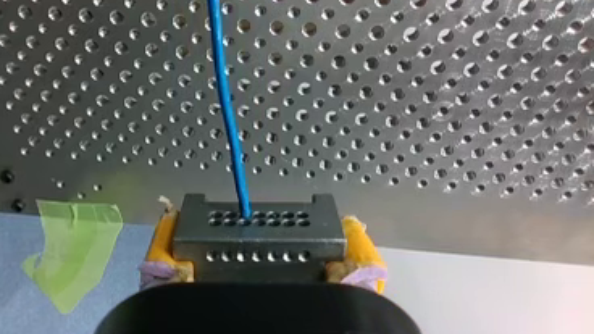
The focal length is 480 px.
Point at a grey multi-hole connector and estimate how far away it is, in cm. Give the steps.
Location: (276, 246)
Edge pixels: (175, 237), (344, 237)
Apparent span = 344 - 175 = 169 px
Physical span ≈ 4.2 cm
Depth = focal length · physical span / apparent span = 480 · 4.2 / 169 = 11.9 cm
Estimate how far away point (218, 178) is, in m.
0.365
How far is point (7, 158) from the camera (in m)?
0.380
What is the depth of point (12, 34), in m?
0.317
